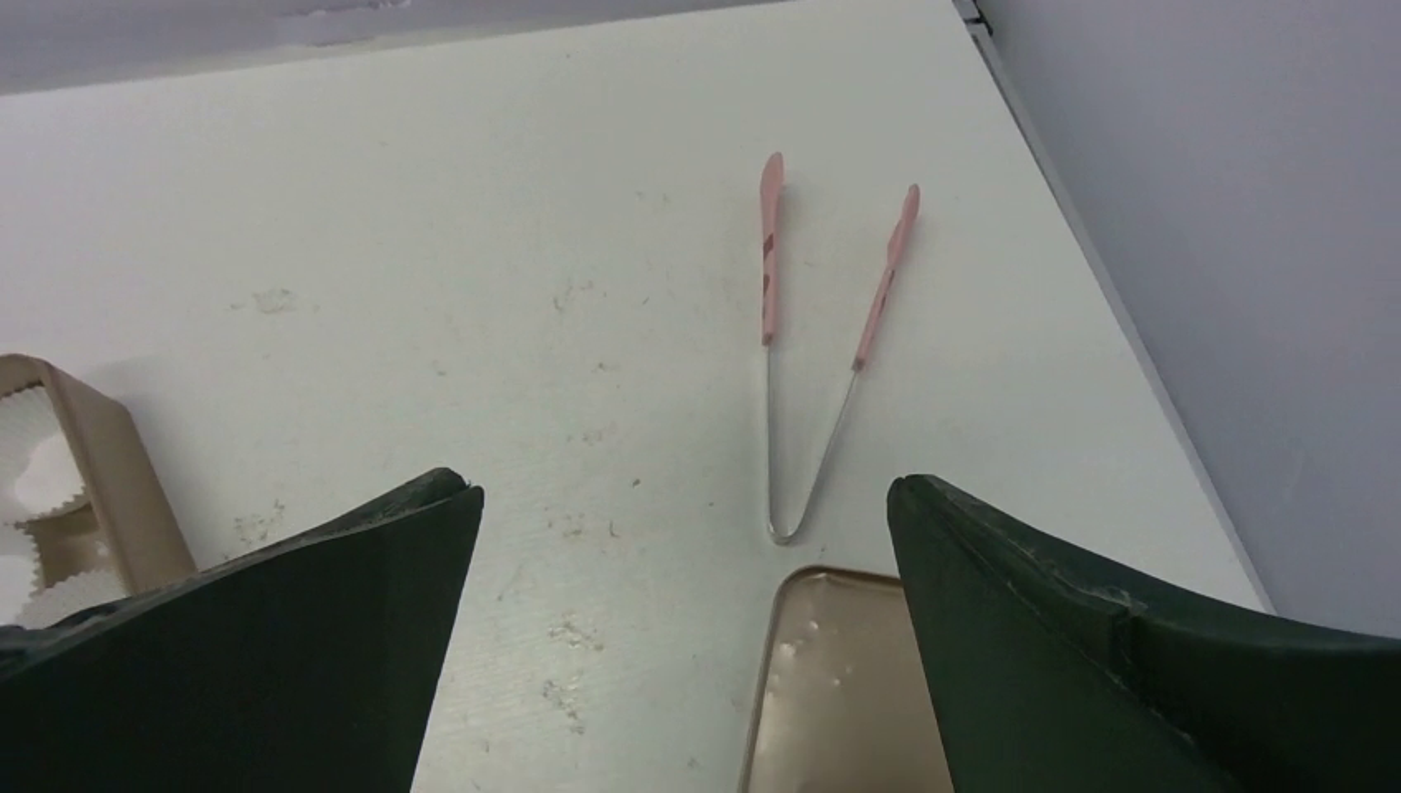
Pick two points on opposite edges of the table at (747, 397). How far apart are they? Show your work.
Real size ≈ 56.9 cm
Endpoints: (156, 470), (1140, 349)
Size in the image = √((1140 − 156)² + (470 − 349)²) = 991 px
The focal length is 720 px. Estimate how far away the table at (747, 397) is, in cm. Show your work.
Distance from the camera = focal length × real size / size in the image = 720 × 56.9 / 991 = 41.3 cm
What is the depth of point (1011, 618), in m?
0.097
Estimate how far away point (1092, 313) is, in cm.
44.1
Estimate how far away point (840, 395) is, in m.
0.414
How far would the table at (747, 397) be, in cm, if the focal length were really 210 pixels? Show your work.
Distance from the camera = focal length × real size / size in the image = 210 × 56.9 / 991 = 12.1 cm
